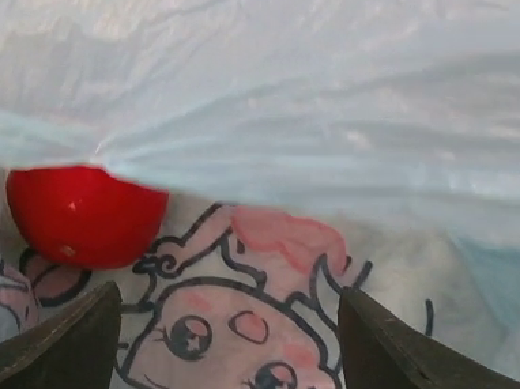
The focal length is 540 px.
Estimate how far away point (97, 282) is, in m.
0.284
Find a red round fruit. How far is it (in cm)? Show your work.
Position in the image: (80, 215)
Opposite edges: (9, 203), (157, 230)
Size in the image = sqrt((157 - 9)^2 + (230 - 203)^2) = 150 px
Physical size ≈ 6.9 cm
Depth = focal length * physical size / size in the image = 540 * 6.9 / 150 = 24.8 cm
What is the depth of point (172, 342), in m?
0.275
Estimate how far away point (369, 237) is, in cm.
27.7
